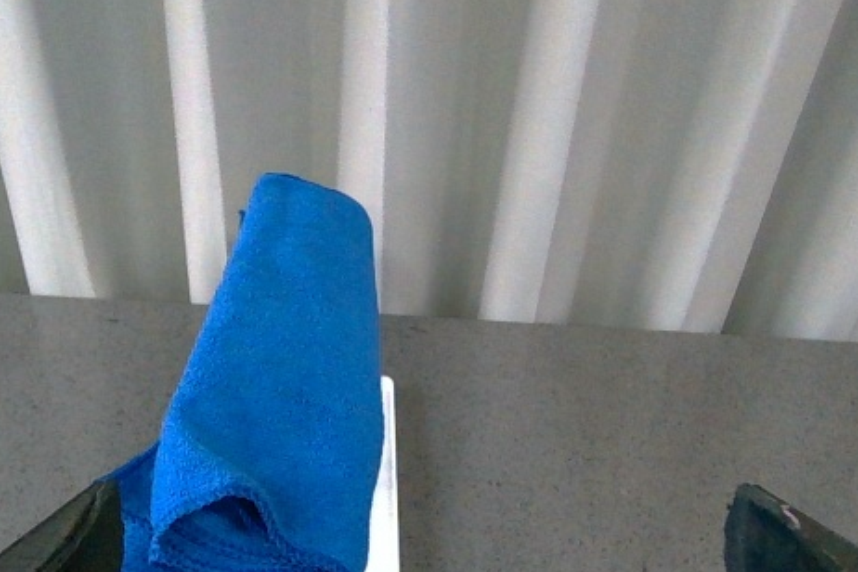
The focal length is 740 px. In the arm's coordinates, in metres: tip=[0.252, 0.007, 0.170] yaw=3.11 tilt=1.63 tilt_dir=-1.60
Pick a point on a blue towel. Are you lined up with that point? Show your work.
Blue towel: at (303, 457)
Spot straight below the gripper: below the picture
Error right in the picture: about -0.024 m
Error up in the picture: about 0.172 m
Picture right, in the arm's axes = (cos(yaw), sin(yaw)) = (cos(3.11), sin(3.11)) = (-1.000, 0.032)
Picture up, in the arm's axes = (-sin(yaw), cos(yaw)) = (-0.032, -1.000)
Move = error right * picture right + error up * picture up = -0.024 * (-1.000, 0.032) + 0.172 * (-0.032, -1.000) = (0.018, -0.173) m
Goal = tip + move = (0.252, 0.007) + (0.018, -0.173) = (0.270, -0.166) m
Length of the move = sqrt(0.018^2 + (-0.173)^2) = 0.174 m
Lined up (within 0.02 m)? 0.174 >= 0.02, so no
